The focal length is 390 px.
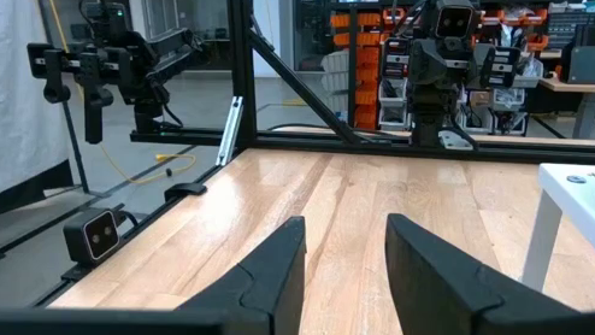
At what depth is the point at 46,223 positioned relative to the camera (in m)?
2.726

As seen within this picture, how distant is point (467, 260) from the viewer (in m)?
0.074

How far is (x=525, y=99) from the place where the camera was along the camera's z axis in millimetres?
2413

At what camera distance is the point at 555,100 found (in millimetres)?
2664

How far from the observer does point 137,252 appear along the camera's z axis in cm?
46.7

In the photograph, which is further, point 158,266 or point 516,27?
point 516,27

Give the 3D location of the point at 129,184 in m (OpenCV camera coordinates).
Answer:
(-1.481, 0.154, 3.411)

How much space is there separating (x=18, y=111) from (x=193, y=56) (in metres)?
2.301

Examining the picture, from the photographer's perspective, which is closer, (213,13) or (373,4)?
(373,4)

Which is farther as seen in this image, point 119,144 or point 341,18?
point 119,144

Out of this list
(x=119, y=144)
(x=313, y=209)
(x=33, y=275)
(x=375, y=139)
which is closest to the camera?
(x=313, y=209)

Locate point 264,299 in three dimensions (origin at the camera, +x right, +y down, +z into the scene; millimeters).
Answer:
(-5, 21, 61)

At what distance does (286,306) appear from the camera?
0.070m

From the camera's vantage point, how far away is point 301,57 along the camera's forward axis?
545.1 cm

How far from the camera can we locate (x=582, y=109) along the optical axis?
248.9 centimetres

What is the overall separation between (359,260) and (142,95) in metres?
0.690

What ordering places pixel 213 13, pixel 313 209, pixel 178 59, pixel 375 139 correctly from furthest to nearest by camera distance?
pixel 213 13
pixel 178 59
pixel 375 139
pixel 313 209

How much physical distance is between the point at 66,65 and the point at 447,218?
70.7cm

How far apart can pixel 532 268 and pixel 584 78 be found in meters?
2.570

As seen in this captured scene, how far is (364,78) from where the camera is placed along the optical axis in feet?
10.419

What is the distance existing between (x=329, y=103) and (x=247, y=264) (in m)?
3.494

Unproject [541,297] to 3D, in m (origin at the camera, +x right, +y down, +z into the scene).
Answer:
(0.039, 0.021, 0.060)

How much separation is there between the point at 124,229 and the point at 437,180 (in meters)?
0.495
